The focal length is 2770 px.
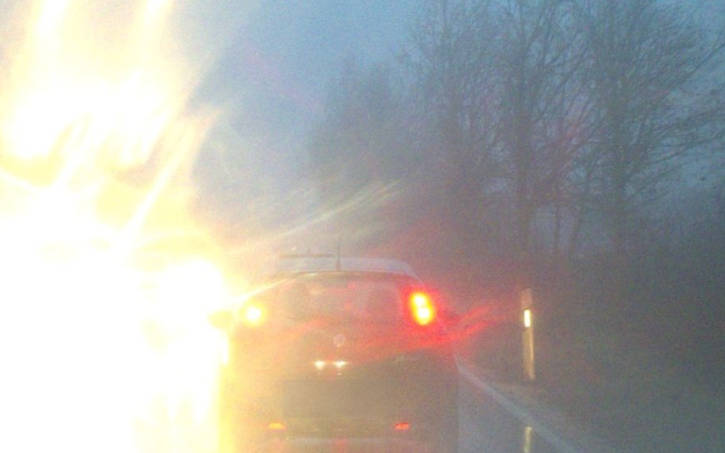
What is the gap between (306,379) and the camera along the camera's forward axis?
18068 millimetres

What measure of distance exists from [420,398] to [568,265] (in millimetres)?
13842

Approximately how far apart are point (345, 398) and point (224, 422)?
0.80 m

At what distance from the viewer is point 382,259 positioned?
720 inches

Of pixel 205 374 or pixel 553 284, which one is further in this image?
pixel 553 284

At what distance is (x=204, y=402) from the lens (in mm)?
17959

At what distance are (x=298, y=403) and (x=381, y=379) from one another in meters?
0.57

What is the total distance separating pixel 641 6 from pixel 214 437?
32958 millimetres

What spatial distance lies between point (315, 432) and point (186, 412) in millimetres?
860

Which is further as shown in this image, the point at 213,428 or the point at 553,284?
the point at 553,284

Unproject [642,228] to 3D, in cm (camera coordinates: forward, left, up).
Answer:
(5070, -510, -4)

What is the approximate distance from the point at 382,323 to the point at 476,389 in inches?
29.7

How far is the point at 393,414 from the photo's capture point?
59.4 feet

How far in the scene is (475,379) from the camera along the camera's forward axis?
18.1 meters

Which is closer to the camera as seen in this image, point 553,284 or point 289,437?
point 289,437

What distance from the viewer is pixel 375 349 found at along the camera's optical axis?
59.4ft

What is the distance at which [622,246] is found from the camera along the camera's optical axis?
5053cm

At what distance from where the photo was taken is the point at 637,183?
50603mm

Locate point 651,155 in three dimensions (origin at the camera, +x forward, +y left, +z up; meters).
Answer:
(50.41, -5.26, 1.27)

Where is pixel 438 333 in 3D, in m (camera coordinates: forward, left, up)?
(18.22, -0.50, -0.70)

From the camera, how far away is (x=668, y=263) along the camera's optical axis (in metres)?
50.5
